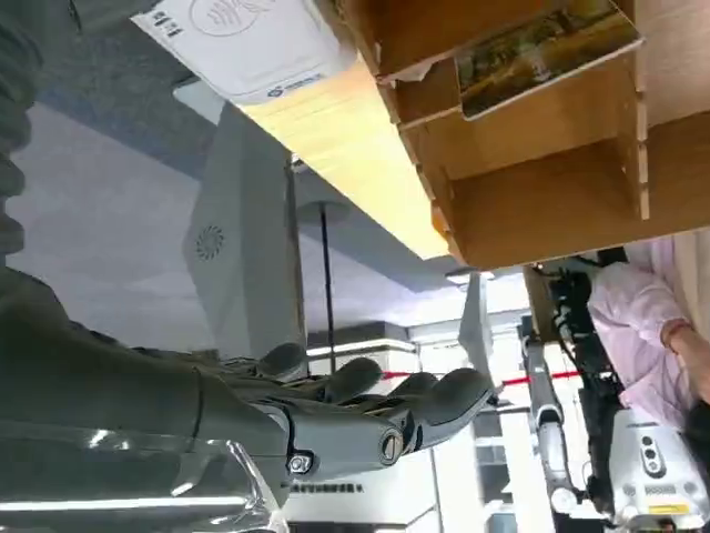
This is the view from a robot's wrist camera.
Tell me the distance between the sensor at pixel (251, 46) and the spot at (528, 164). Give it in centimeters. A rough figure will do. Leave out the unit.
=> 17
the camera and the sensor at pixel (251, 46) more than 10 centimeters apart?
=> yes
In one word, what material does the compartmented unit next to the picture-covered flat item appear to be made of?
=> Wood
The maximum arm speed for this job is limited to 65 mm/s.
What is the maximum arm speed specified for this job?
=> 65 mm/s
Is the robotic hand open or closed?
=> Open, with fingers extended
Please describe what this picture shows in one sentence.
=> A dark robotic hand extends across an indoor room beside wooden shelving, with a person in pink sleeves and other robotic equipment in the background.
